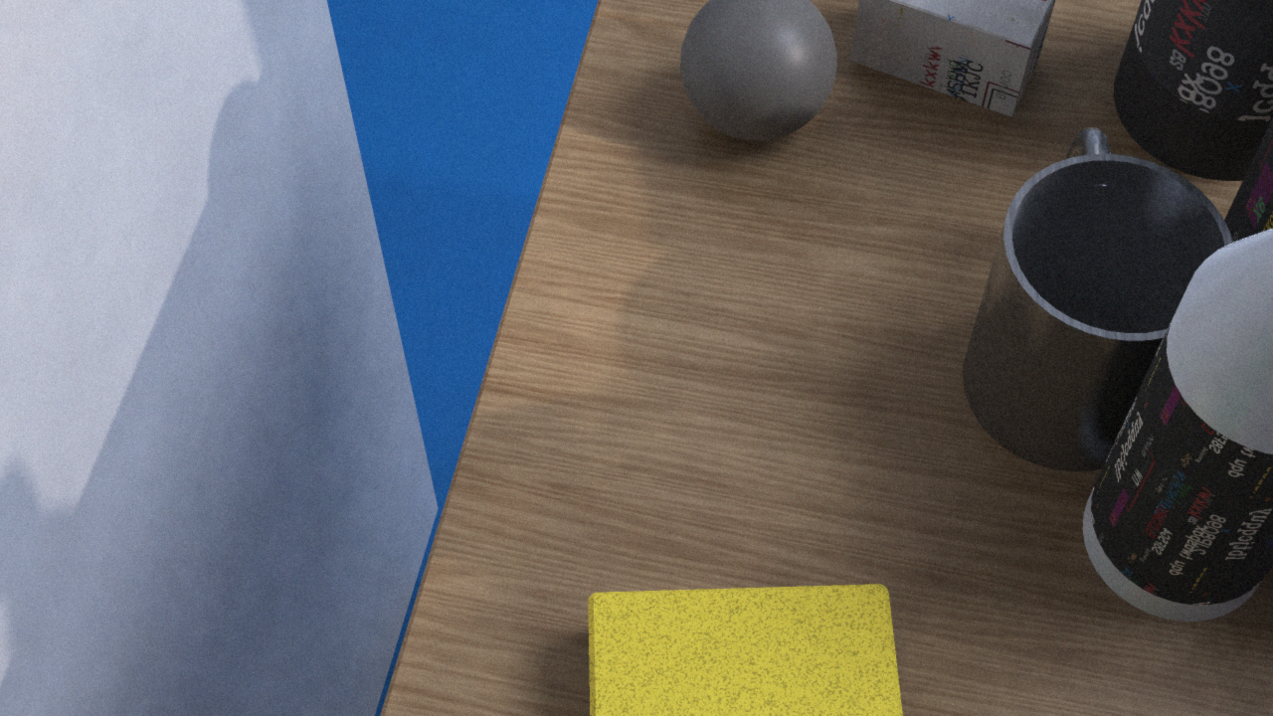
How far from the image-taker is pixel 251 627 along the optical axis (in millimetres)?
1121

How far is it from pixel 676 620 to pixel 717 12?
26.1 centimetres

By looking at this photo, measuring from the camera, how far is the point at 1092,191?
662mm

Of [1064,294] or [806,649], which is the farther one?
[1064,294]

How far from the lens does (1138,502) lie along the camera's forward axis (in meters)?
0.612

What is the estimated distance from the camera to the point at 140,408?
34.54 inches

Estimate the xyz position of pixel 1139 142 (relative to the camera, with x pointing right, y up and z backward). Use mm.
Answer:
(219, 94, -770)

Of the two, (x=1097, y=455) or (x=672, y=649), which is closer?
(x=672, y=649)

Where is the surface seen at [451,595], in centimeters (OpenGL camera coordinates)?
(-6.9, -8.9, -66.0)

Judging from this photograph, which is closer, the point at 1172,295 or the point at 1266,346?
the point at 1266,346

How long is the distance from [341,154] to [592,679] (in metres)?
0.601

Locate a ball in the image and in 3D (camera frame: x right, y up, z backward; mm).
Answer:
(758, 66), at (50, 119, -720)

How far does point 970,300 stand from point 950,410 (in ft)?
0.176

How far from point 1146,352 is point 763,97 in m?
0.199

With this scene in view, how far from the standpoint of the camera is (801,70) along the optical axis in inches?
28.53

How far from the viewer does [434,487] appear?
5.328ft

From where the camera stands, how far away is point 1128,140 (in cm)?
77.2

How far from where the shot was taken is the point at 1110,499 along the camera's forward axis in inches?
24.97
